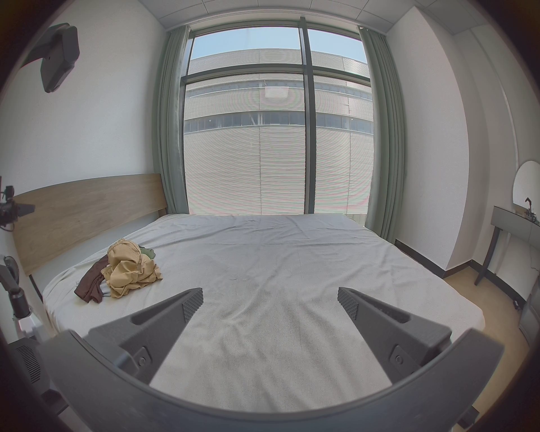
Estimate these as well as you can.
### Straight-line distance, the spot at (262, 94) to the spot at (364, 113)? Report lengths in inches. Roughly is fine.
46 inches

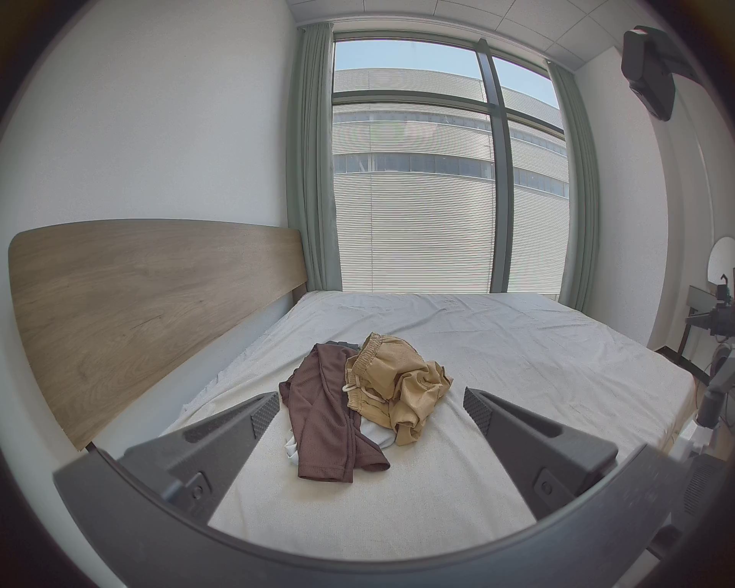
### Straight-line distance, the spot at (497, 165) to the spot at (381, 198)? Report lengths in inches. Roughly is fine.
42 inches

